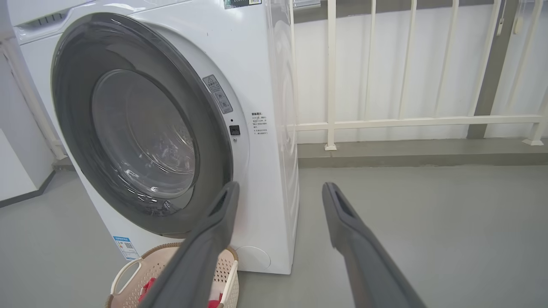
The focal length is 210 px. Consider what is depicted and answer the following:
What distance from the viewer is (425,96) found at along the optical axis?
1267mm

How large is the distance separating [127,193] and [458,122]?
1710 millimetres

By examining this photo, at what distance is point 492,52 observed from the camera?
3.672 ft

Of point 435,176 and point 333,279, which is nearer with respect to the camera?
point 333,279

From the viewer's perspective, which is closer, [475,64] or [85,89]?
[85,89]

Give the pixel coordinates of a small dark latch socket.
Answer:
(233, 129)

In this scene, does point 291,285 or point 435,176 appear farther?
point 435,176

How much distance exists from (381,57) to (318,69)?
0.374 m

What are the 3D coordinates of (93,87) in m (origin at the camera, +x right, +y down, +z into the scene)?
(-0.407, -0.192, 0.464)

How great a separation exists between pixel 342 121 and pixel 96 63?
4.315 feet

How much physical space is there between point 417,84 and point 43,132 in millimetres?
2828

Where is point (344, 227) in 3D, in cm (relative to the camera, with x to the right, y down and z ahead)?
(2.7, 2.1, 8.0)

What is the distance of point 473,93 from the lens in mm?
1245

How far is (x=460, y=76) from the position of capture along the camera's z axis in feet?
4.008

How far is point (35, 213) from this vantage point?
1198 millimetres

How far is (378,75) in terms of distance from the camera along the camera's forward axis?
50.17 inches

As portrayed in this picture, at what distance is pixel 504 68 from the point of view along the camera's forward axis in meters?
1.156

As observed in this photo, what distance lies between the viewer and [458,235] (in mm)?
728
